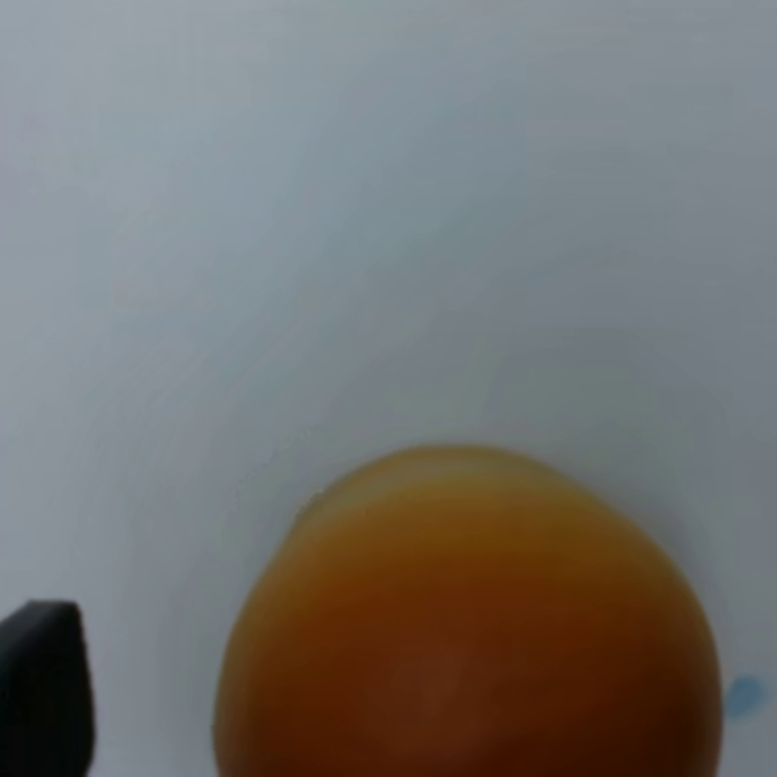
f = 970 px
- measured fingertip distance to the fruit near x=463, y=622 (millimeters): 4
